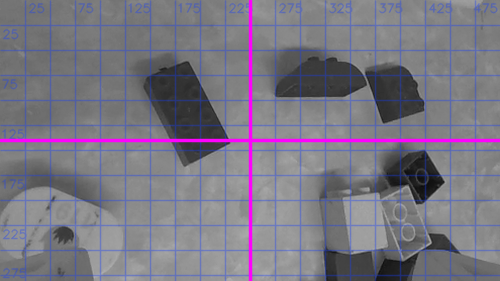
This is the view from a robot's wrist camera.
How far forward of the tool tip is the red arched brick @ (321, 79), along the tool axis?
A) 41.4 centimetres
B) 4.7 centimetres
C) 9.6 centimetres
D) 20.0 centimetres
D
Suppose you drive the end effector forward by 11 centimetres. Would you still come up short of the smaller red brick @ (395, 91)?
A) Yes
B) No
A
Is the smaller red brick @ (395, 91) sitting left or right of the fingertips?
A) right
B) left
A
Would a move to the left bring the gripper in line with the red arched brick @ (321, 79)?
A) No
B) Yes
A
